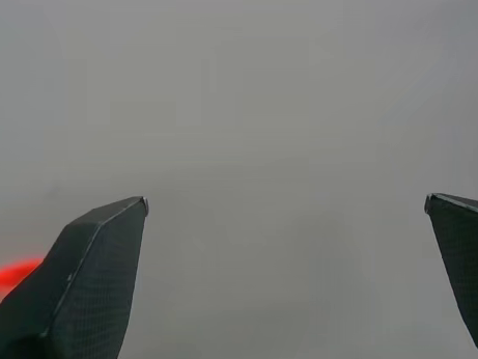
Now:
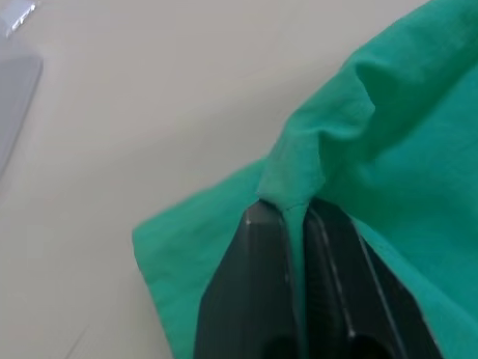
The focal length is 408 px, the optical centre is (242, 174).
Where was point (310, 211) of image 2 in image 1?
on the gripper
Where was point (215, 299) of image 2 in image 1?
on the gripper
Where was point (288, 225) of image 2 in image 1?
moved
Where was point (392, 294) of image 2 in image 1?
on the gripper
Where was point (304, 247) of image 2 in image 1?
on the gripper
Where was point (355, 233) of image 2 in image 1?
on the gripper
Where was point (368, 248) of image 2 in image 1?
on the gripper
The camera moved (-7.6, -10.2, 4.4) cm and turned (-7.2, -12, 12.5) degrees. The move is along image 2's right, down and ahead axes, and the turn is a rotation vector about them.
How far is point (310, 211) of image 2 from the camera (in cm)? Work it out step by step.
Same point in image 1: it moves with the camera, so can't triangulate
Estimated depth ≈ 7.7 cm
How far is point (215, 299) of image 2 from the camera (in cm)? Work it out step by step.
Same point in image 1: it moves with the camera, so can't triangulate
Estimated depth ≈ 6.6 cm
